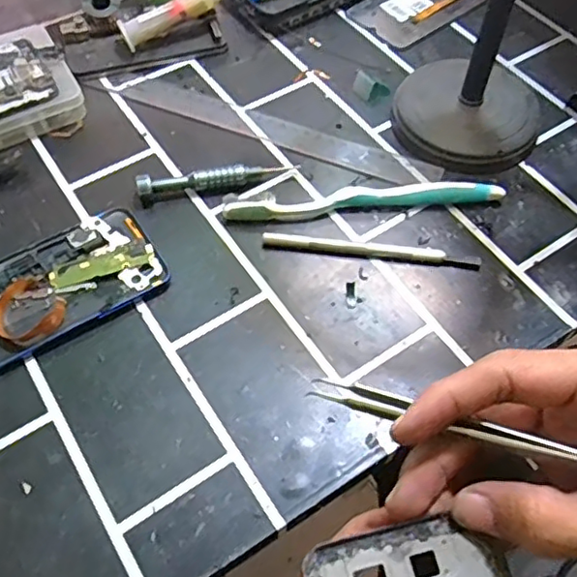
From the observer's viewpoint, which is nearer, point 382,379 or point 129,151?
point 382,379

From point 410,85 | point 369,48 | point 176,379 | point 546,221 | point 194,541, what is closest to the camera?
point 194,541

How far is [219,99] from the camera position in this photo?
47.5 centimetres

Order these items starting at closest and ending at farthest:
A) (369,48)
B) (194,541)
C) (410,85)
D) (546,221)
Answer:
1. (194,541)
2. (546,221)
3. (410,85)
4. (369,48)

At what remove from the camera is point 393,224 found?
0.410 meters

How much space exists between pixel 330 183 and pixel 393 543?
271 mm

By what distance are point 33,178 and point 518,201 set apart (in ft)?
1.110

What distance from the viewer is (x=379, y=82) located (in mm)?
475

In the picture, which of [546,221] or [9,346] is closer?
[9,346]

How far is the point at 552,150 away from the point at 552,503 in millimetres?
320

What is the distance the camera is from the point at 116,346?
0.361m

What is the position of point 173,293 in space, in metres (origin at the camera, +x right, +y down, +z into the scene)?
(-0.071, 0.003, 0.380)

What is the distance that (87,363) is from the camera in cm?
35.4

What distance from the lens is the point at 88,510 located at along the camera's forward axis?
311 millimetres

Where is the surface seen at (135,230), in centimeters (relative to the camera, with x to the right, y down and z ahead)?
(-10.1, -3.8, 40.2)

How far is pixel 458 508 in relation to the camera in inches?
8.49

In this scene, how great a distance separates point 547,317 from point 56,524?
298 millimetres

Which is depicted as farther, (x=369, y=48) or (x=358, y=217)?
(x=369, y=48)

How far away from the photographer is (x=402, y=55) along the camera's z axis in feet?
1.643

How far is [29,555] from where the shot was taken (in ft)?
0.985

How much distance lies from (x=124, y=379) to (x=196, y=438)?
0.056 meters

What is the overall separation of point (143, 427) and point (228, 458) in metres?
0.051

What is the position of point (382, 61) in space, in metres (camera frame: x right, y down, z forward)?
(0.077, -0.185, 0.499)
